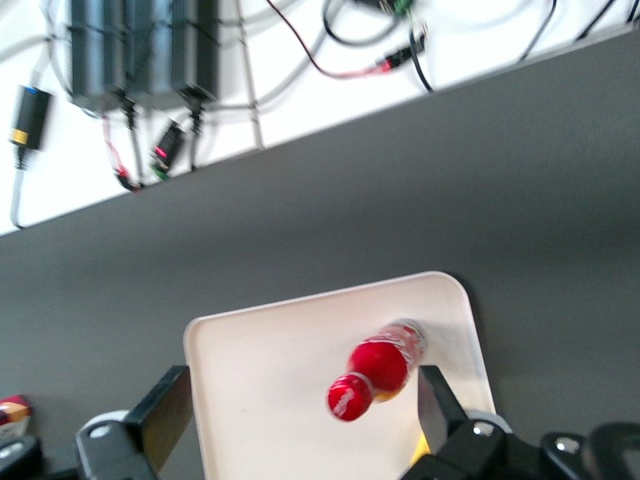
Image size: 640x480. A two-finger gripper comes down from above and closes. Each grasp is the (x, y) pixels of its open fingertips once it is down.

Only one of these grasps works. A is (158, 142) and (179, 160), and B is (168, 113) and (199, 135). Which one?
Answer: A

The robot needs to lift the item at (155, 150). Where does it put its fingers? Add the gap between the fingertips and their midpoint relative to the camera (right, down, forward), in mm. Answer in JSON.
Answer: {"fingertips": [[156, 134], [185, 159]], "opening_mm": 72, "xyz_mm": [-223, -136, 557]}

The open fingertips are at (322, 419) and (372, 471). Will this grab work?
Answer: No

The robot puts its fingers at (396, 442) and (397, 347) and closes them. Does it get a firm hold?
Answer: No

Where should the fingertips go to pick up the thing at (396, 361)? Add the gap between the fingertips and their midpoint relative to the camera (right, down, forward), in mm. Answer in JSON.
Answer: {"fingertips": [[342, 355], [391, 406]], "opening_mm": 50, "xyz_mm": [30, 102, 282]}

